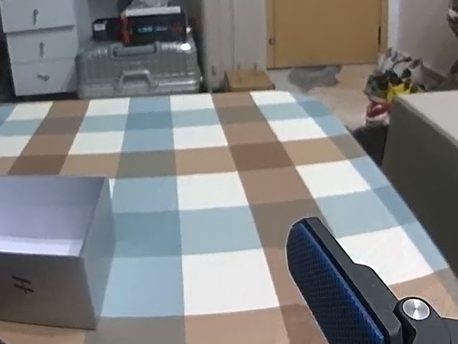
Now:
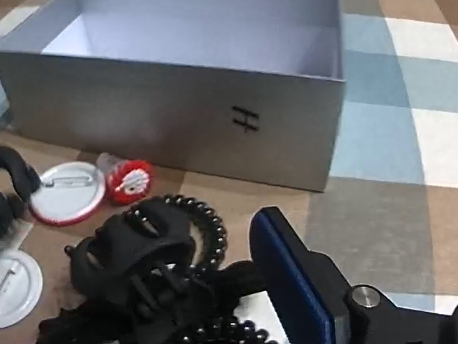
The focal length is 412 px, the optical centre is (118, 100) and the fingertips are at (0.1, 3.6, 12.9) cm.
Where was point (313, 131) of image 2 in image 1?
[74, 290]
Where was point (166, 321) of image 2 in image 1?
out of view
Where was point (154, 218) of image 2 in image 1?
out of view
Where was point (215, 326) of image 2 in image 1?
out of view
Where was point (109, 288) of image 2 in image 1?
out of view
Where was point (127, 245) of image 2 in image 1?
out of view
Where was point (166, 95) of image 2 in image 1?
out of view
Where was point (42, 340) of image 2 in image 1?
out of view
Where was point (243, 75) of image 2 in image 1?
[15, 256]
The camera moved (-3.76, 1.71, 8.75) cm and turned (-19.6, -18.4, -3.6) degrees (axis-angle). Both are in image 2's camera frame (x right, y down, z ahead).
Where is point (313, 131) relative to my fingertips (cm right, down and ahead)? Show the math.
In image 1: (74, 290)
Lens distortion: too large to triangulate
Estimated depth ≈ 15.9 cm
Right of the camera ≈ 8.2 cm
Down from the camera ≈ 1.3 cm
From the fingertips = (right, down, depth) − fingertips = (8.2, 1.3, 15.9) − (0.1, 3.6, 12.9) = (8.1, -2.3, 3.0) cm
Between the fingers? no
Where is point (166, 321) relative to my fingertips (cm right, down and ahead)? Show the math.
In image 1: out of view, so can't triangulate
Estimated depth ≈ 12.8 cm
Right of the camera ≈ 1.7 cm
Down from the camera ≈ 7.7 cm
From the fingertips = (right, down, depth) − fingertips = (1.7, 7.7, 12.8) − (0.1, 3.6, 12.9) = (1.6, 4.1, -0.1) cm
Between the fingers? no
